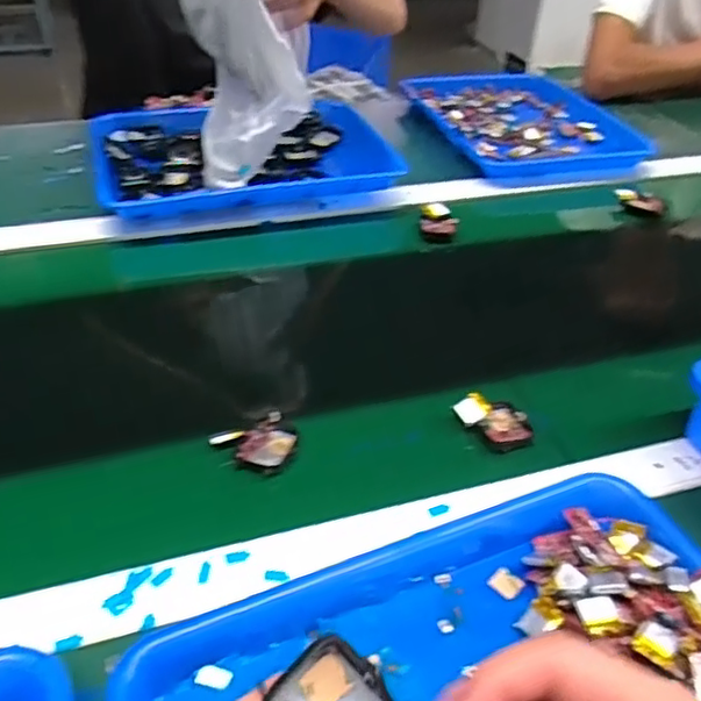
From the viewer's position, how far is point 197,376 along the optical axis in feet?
3.471

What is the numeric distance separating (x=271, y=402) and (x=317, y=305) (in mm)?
156

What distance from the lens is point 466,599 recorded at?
1.331ft

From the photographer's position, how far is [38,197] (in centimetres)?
76.1

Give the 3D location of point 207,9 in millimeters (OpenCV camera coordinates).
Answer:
(-141, -336, 700)

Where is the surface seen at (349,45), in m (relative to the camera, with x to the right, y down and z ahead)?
(-0.004, -0.958, 2.233)

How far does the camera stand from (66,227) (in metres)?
0.700

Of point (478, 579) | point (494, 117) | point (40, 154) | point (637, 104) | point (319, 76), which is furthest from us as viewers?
point (319, 76)

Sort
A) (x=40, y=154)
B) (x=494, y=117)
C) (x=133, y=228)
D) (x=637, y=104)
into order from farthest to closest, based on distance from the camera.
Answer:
(x=637, y=104) > (x=494, y=117) > (x=40, y=154) > (x=133, y=228)

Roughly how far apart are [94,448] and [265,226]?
1.668 feet

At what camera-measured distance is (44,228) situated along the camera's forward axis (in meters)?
0.701

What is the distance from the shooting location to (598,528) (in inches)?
16.84

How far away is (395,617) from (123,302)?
0.756 meters

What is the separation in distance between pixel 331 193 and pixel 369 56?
65.25 inches

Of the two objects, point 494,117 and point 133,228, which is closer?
point 133,228

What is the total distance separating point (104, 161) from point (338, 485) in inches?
19.43

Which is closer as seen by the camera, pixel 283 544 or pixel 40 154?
pixel 283 544

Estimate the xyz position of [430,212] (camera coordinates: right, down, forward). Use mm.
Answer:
(85, -146, 749)

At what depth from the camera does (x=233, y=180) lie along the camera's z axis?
719 mm

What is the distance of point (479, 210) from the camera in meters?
0.868

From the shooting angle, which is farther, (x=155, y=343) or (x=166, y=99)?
(x=155, y=343)

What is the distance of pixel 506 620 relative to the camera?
396 millimetres

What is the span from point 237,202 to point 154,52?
369 millimetres
